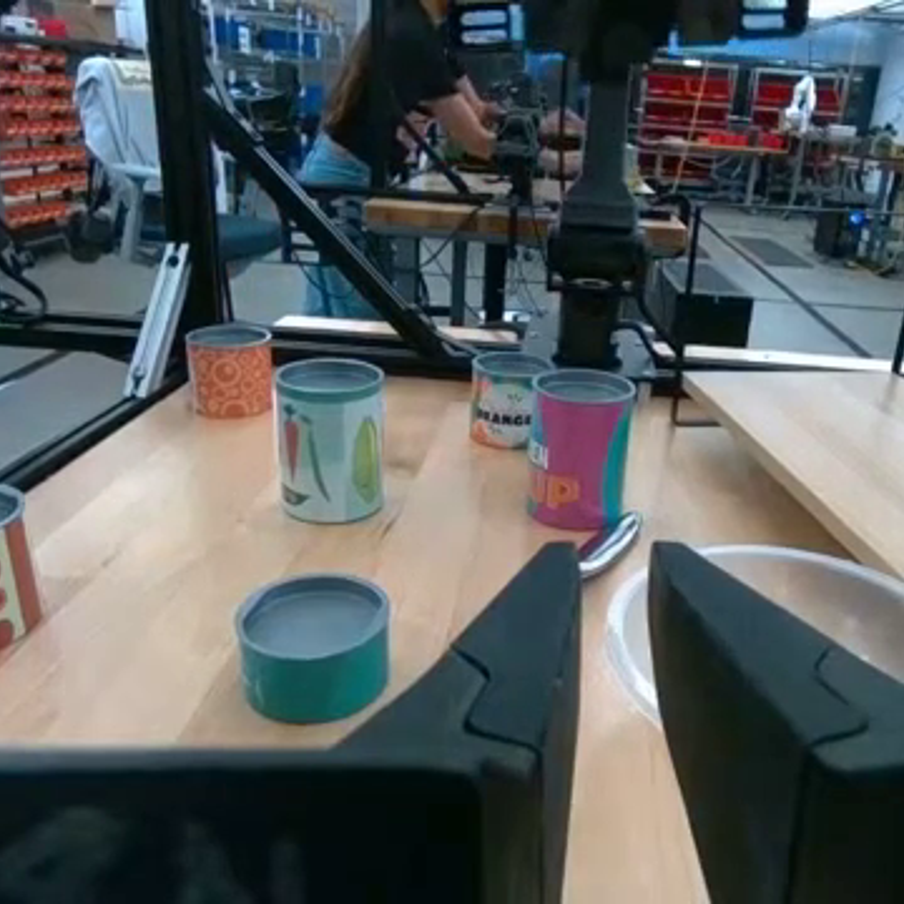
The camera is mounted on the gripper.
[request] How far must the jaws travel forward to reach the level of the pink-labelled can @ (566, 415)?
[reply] 35.6 cm along the approach axis.
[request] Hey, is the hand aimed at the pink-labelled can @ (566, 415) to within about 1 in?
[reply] no
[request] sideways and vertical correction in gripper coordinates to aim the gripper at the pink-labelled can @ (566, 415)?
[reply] You'd move 0.2 cm to the right and 9.2 cm down.
